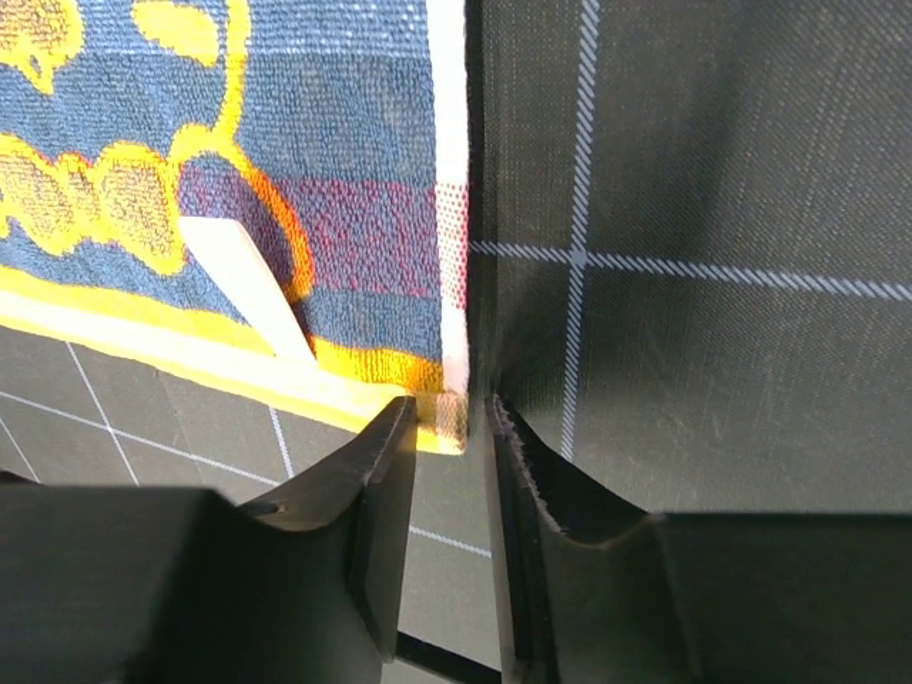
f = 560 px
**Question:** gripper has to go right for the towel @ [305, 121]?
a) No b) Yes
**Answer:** a

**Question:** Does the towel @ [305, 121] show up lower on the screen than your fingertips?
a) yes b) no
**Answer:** b

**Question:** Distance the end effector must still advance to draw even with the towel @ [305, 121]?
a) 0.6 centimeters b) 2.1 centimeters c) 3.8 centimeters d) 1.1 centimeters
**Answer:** c

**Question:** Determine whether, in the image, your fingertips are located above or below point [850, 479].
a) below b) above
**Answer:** b

